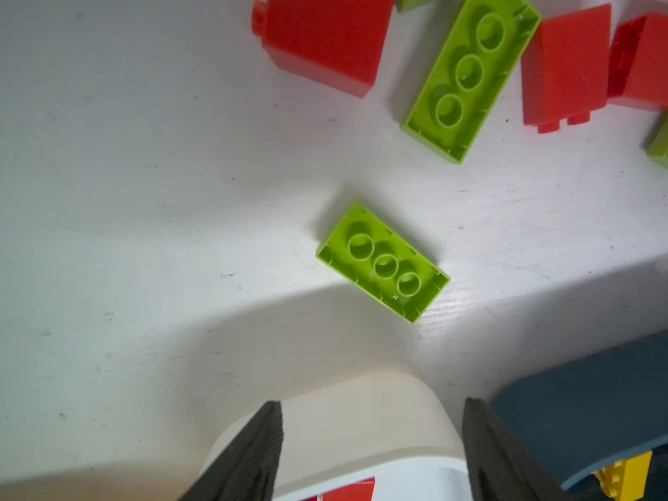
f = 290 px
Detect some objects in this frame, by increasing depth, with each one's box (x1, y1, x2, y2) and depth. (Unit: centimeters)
red toy brick: [252, 0, 394, 97], 9.6 cm
green toy brick: [401, 0, 541, 164], 12.3 cm
red toy brick: [522, 4, 611, 133], 12.6 cm
green toy brick: [316, 203, 449, 323], 14.3 cm

